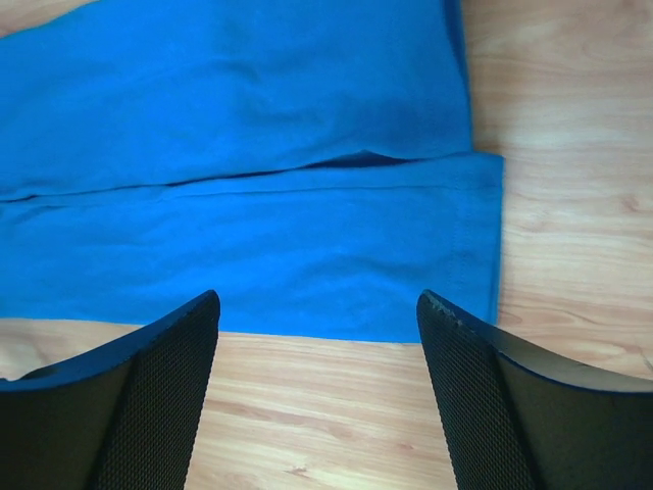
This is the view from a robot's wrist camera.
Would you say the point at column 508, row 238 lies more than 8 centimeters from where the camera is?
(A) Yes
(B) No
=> (A)
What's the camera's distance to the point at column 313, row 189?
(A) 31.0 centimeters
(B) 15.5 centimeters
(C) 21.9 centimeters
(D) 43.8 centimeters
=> (C)
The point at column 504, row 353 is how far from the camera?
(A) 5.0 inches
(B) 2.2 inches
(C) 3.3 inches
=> (C)
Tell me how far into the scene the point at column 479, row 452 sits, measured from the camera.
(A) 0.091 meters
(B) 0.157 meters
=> (A)
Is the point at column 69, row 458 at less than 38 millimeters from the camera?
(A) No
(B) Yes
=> (A)
